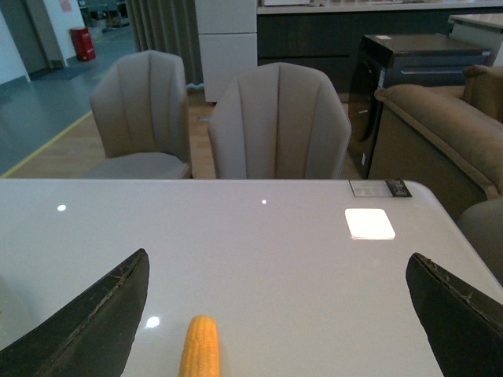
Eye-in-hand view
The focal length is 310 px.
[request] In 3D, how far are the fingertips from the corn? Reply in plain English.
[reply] Approximately 323 millimetres.
